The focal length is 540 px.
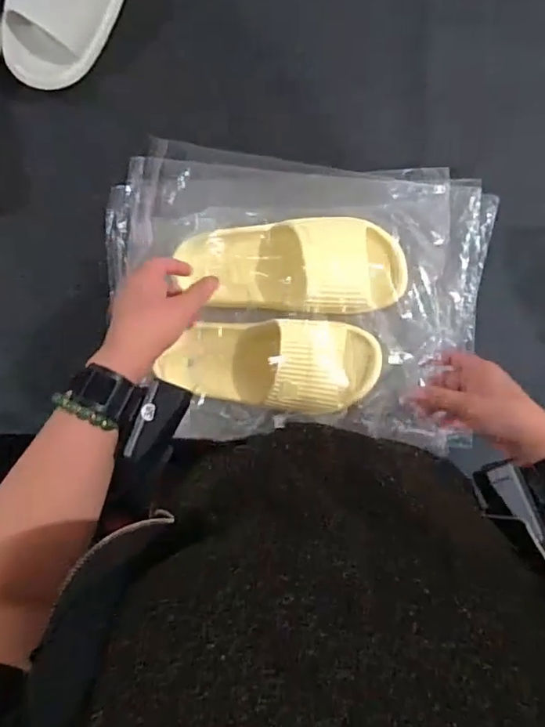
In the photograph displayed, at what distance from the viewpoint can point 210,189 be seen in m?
0.611

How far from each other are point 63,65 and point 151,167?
152 millimetres

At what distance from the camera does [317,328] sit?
56.9cm

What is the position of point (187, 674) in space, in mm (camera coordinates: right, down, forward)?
(-34, 125, 218)

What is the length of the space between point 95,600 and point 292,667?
0.106m

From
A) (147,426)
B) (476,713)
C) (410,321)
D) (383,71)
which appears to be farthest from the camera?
(383,71)

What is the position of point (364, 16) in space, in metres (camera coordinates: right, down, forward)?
(0.104, -0.393, 0.612)

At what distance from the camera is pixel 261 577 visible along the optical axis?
260mm

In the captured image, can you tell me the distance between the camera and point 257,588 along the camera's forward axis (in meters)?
0.254

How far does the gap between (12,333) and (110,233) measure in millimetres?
179

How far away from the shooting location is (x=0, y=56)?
1.991 ft

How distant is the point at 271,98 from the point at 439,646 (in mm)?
603

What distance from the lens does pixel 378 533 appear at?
30.5 centimetres

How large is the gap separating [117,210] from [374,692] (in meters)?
0.549

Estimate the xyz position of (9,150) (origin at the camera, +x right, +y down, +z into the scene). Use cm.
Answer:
(-29.8, -24.1, 61.2)

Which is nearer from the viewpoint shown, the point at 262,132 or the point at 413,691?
the point at 413,691

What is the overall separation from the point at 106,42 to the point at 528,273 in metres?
0.541

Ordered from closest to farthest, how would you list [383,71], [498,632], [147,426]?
[498,632], [147,426], [383,71]

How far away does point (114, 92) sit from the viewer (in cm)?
62.0

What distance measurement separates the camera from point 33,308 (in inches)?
25.76

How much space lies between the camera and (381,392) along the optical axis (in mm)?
567

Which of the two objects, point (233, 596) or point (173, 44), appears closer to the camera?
point (233, 596)

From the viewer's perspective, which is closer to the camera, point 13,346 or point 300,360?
point 300,360
